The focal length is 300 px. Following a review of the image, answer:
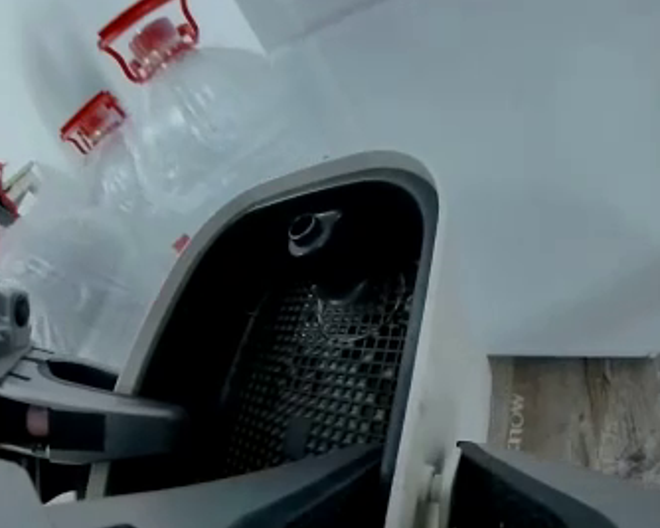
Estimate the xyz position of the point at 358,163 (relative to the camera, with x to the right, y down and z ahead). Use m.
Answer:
(0.013, -0.050, 0.149)

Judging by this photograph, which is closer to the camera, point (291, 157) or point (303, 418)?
point (303, 418)

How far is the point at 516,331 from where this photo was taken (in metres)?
0.255

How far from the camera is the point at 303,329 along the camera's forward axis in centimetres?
17.4

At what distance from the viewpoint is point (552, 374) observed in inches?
10.67

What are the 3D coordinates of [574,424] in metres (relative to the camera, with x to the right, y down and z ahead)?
(0.260, 0.179, 0.226)

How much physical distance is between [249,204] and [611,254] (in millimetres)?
234

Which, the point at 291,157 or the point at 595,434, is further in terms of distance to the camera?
the point at 291,157

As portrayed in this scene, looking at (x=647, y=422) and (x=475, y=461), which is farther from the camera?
(x=647, y=422)

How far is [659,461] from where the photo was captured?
0.144 metres

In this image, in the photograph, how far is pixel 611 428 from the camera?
197 millimetres

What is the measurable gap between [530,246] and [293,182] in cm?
15.5

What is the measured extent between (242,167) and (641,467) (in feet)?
1.834

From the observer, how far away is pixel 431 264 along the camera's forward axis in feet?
0.333

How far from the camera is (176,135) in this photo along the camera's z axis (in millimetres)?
350

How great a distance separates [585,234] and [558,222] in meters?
0.021

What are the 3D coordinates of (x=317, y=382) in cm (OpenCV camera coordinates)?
(-0.9, 6.3, 15.7)

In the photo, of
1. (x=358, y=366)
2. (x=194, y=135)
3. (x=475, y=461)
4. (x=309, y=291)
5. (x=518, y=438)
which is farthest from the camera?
(x=194, y=135)

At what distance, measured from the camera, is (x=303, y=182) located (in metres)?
0.166

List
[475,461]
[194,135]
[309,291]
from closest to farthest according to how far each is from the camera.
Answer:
[475,461] → [309,291] → [194,135]

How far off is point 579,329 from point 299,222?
0.264m

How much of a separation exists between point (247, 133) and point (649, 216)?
0.383 meters

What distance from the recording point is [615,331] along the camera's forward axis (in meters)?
0.191
